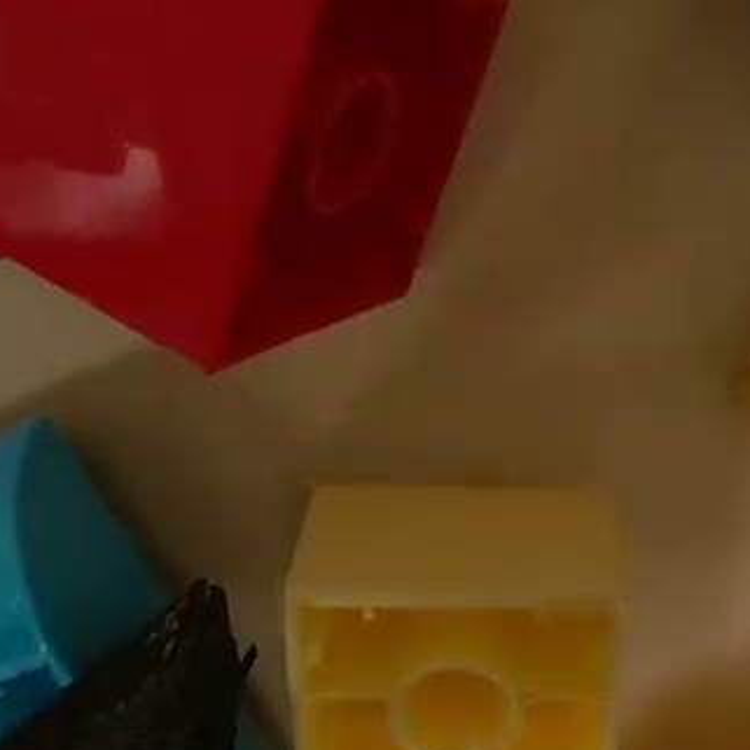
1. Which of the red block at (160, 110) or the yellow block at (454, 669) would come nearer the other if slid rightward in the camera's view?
the red block
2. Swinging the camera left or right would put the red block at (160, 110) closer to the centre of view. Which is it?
left
